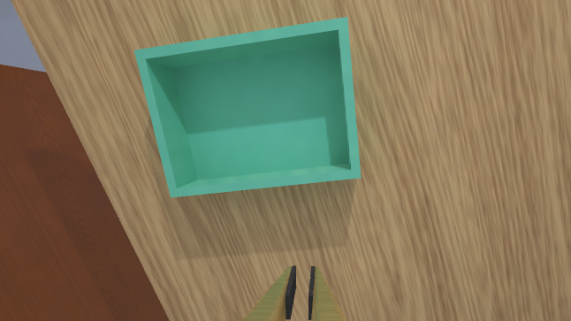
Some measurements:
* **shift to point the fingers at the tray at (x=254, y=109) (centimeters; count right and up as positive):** (-4.5, +8.4)
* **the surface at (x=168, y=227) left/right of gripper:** left
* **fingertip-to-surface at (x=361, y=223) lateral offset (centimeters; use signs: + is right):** +4.1
